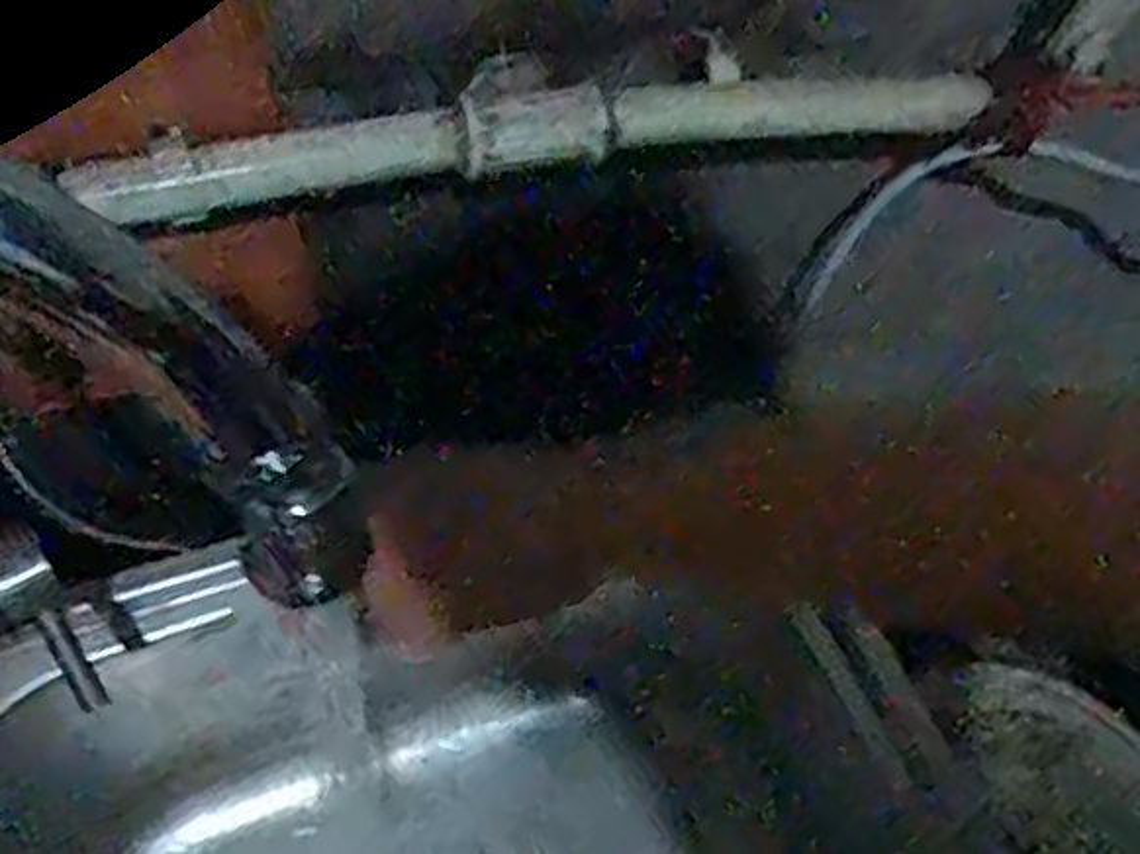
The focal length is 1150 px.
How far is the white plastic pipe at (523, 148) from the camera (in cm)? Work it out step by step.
Edges: (66, 190), (985, 81)
Actual span ≈ 39.2 cm
Span in the image = √((985 - 66)² + (190 - 81)²) = 925 px
Distance = focal length × actual span / span in the image = 1150 × 39.2 / 925 = 48.7 cm
